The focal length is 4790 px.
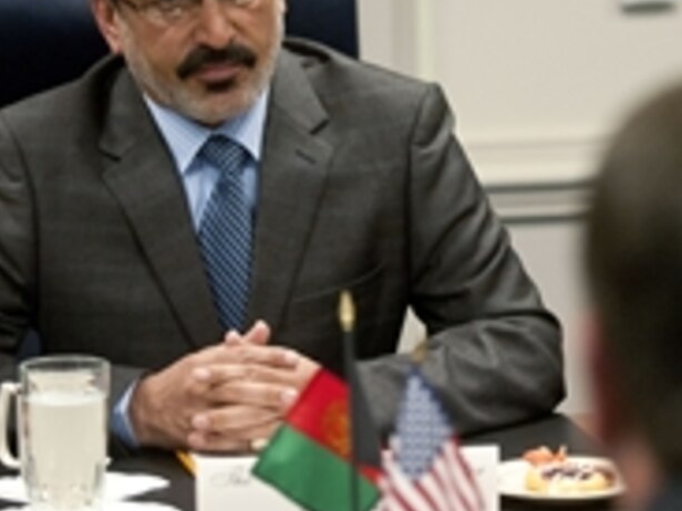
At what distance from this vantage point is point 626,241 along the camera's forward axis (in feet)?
6.81

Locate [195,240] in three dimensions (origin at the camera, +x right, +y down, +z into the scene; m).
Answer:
(-0.17, -0.02, 5.62)

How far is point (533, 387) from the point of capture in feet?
17.3

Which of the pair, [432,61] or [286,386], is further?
[432,61]

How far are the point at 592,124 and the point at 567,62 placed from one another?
133 millimetres

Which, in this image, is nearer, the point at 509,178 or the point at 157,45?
the point at 157,45

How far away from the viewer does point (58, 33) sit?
241 inches

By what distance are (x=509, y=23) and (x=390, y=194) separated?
2.33 meters

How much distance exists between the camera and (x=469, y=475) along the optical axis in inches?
134

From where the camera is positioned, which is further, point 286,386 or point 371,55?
point 371,55

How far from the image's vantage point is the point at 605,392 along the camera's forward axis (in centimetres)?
217

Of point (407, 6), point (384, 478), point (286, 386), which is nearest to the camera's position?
point (384, 478)

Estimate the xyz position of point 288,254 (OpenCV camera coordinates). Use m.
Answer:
(-0.06, 0.00, 5.64)

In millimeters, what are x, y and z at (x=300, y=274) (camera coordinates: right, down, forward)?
(-48, 23, 5660)

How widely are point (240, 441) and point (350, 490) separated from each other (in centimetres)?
137

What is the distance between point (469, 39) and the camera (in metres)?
8.06

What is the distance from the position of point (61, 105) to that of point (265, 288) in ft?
1.34

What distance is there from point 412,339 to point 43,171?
87.7 inches

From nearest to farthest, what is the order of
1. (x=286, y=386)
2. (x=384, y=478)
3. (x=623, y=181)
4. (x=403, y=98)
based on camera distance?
1. (x=623, y=181)
2. (x=384, y=478)
3. (x=286, y=386)
4. (x=403, y=98)

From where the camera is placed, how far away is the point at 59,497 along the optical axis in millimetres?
4473

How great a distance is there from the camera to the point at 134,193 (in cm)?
564

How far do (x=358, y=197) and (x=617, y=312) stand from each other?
367 cm

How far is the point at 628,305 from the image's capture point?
208cm
